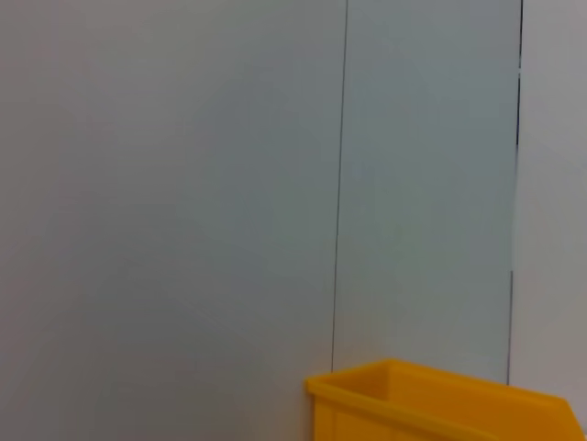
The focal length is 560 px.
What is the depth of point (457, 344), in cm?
72.4
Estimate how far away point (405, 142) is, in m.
0.632
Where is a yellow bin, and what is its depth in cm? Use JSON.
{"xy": [440, 403], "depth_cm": 55.8}
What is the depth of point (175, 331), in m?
0.421
